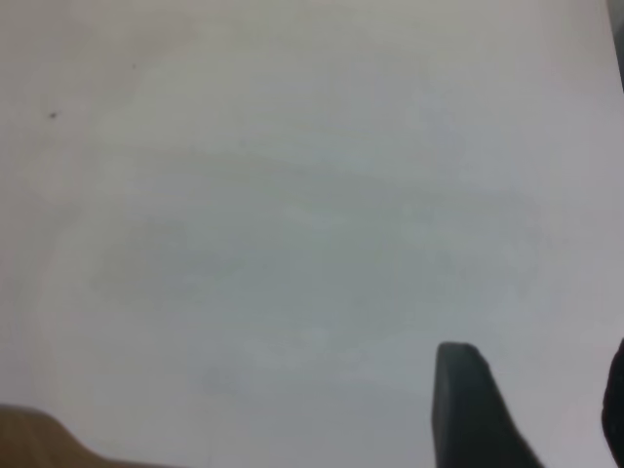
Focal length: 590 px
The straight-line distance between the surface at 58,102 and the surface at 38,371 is 23.9 centimeters.
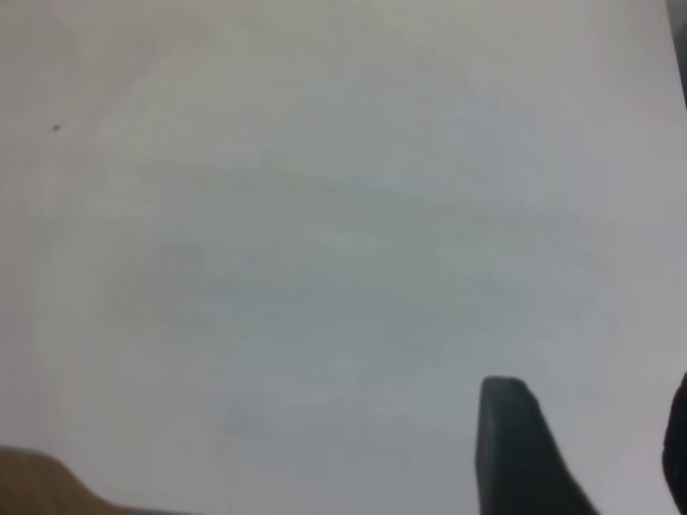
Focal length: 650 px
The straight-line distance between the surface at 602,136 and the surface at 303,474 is 35.9 centimeters.
